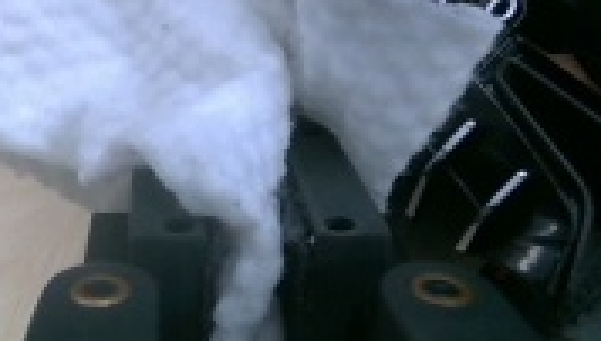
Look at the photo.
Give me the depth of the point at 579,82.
13.3 centimeters
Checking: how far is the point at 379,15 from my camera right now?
9.1 centimeters
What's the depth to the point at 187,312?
8.0 centimeters
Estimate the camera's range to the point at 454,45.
9.0 centimeters
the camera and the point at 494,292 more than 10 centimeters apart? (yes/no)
no
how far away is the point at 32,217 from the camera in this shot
23.4 centimeters
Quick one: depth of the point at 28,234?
23.0 centimeters
